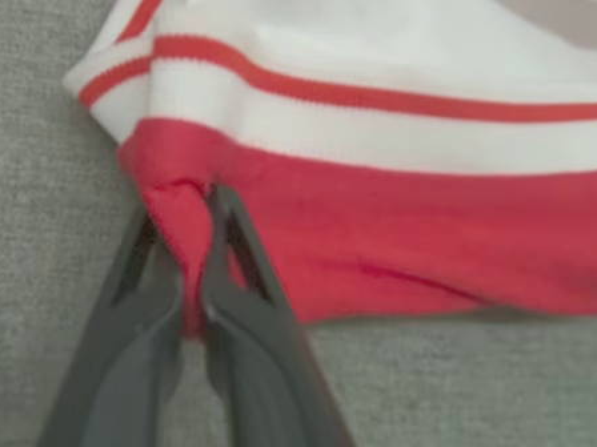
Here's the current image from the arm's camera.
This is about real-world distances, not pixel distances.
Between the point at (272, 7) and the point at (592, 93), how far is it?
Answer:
Approximately 68 mm.
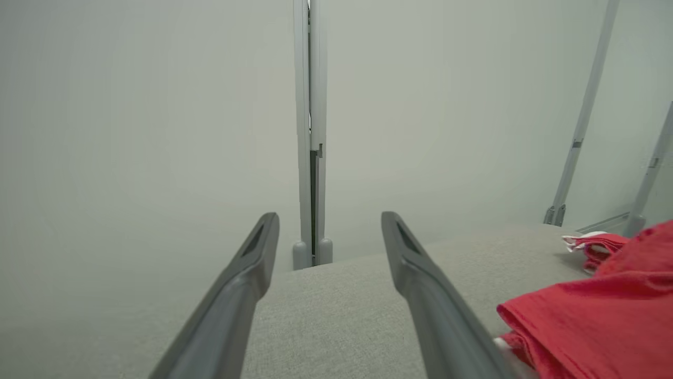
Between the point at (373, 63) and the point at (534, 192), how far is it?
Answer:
Approximately 848 mm.
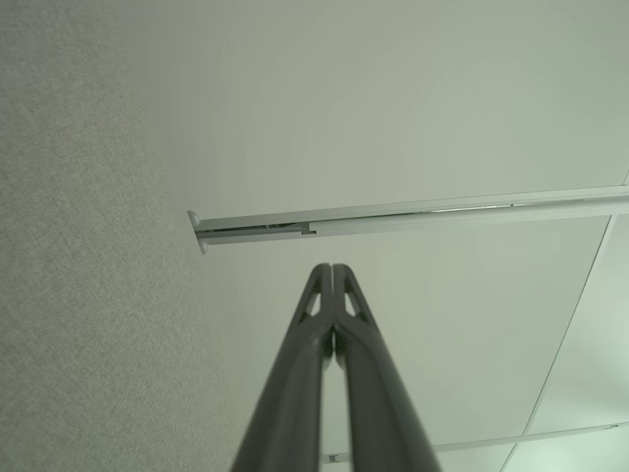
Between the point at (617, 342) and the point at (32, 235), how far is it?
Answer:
Approximately 1502 mm.
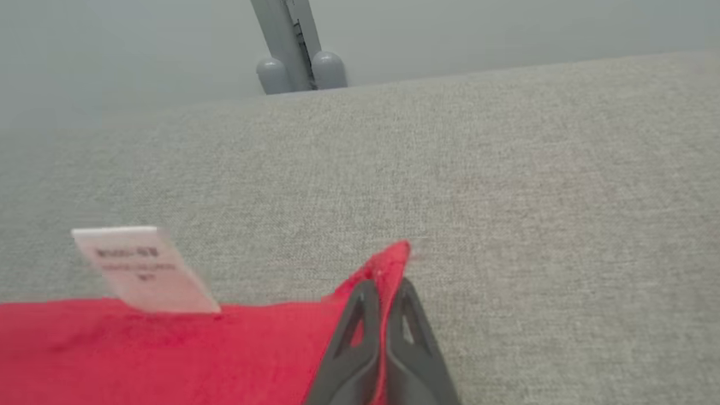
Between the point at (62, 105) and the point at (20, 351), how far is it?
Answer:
Approximately 654 mm.
